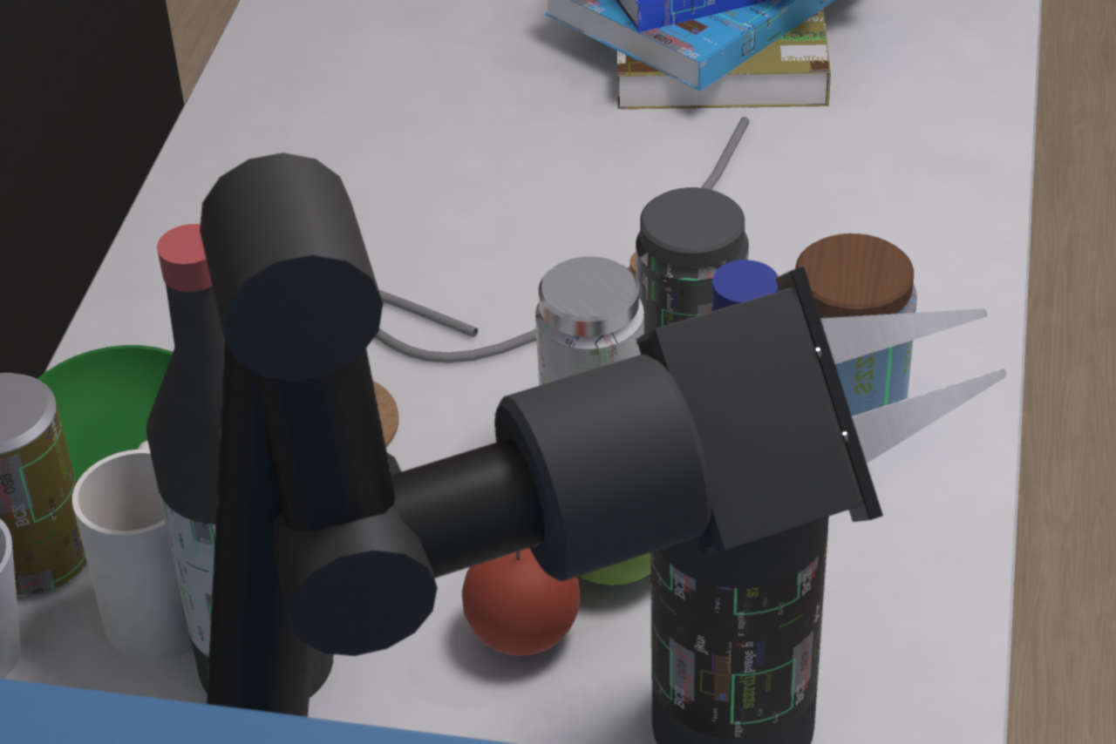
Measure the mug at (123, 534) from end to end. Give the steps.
Physical span ~ 11.7 cm
Opposite edges: (106, 457), (150, 658)
Span in pixels = sqrt((150 - 106)**2 + (658 - 457)**2) = 206 px
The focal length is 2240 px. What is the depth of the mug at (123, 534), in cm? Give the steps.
Distance = focal length * physical span / span in pixels = 2240 * 11.7 / 206 = 127.2 cm
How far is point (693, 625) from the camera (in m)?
1.11
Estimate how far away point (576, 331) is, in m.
1.25
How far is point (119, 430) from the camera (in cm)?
139.7
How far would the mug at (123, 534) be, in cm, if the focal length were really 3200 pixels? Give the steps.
Distance = focal length * physical span / span in pixels = 3200 * 11.7 / 206 = 181.7 cm
